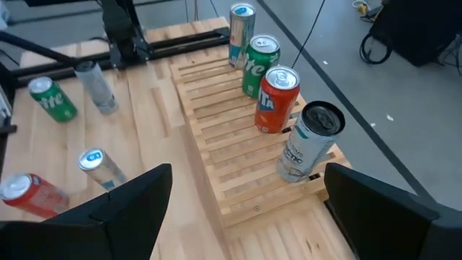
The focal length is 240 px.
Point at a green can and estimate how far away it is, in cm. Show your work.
Pixel: (47, 93)
Edges: (43, 108), (61, 89)
Apparent span = √((61 - 43)² + (108 - 89)²) = 26 px
Real span ≈ 6.5 cm
Distance from the camera = focal length · real span / apparent span = 240 · 6.5 / 26 = 60.0 cm
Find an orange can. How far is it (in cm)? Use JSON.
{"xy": [279, 84], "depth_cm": 37.3}
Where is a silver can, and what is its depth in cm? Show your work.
Pixel: (97, 165)
Edges: (92, 178), (111, 160)
Apparent span = √((111 - 92)² + (178 - 160)²) = 26 px
Real span ≈ 5.1 cm
Distance from the camera = focal length · real span / apparent span = 240 · 5.1 / 26 = 47.1 cm
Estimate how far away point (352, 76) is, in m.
2.025
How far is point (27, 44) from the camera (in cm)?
65.2
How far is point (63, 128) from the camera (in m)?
0.661
